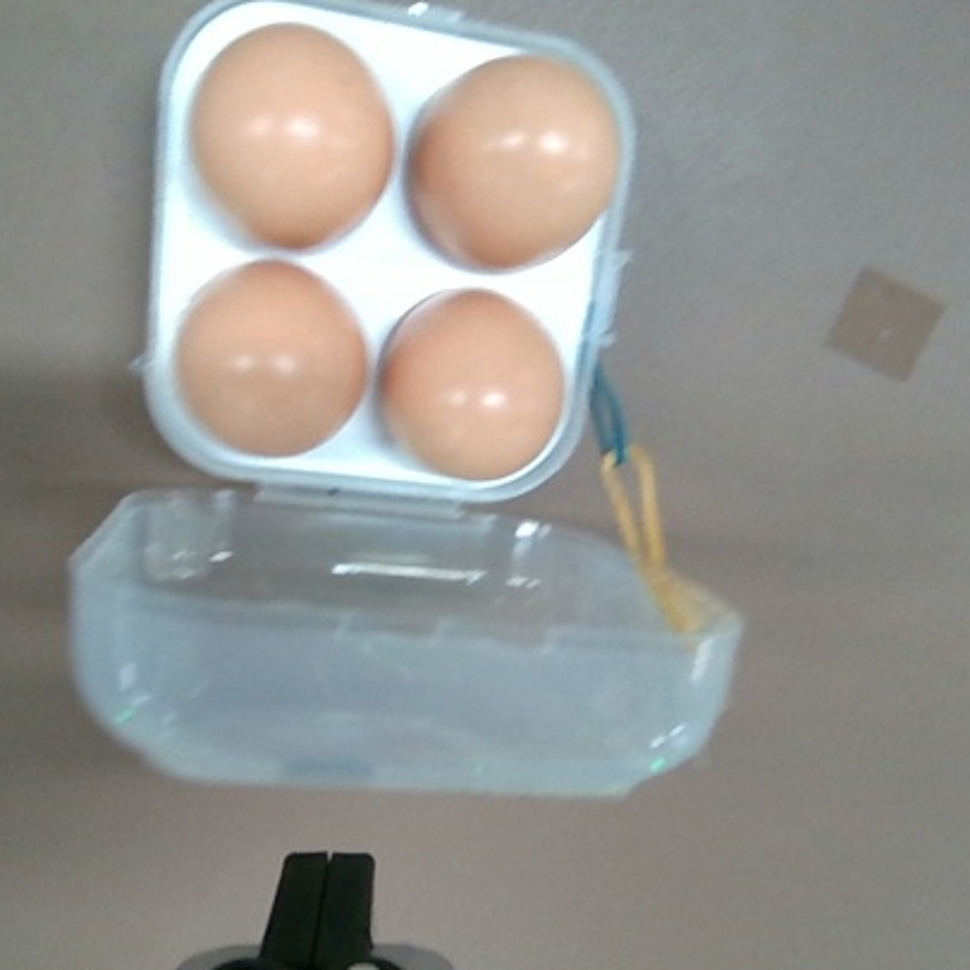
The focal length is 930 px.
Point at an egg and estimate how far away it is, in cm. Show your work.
Pixel: (290, 130)
Opposite edges: (217, 56), (364, 213)
Apparent span = sqrt((364 - 217)^2 + (213 - 56)^2) = 215 px
Actual span: about 4.2 cm
Distance = focal length * actual span / apparent span = 930 * 4.2 / 215 = 18.2 cm
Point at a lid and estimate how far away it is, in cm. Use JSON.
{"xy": [404, 655], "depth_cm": 14.9}
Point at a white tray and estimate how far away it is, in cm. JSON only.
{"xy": [376, 283], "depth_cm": 20.8}
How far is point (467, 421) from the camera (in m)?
0.201
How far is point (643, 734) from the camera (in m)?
0.161
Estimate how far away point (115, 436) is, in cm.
23.9
